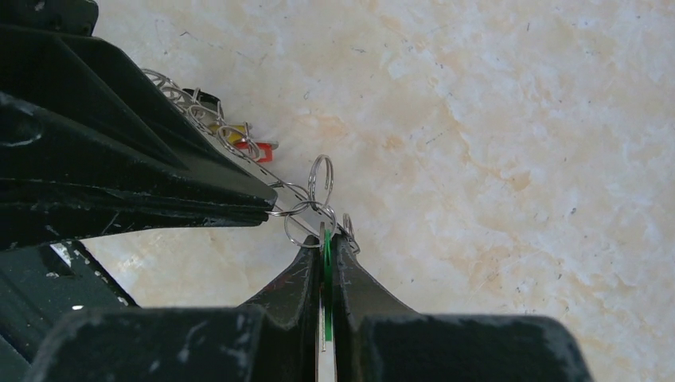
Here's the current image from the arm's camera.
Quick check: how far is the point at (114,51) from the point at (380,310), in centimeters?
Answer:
11.8 centimeters or so.
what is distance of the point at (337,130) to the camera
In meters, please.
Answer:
Approximately 0.251 meters.
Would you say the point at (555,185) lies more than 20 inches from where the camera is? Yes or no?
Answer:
No
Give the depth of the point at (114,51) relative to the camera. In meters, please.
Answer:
The camera is 0.113 meters from the point at (114,51).
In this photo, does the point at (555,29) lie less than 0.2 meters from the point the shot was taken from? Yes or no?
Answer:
No
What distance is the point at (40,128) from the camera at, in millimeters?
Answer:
68 millimeters.
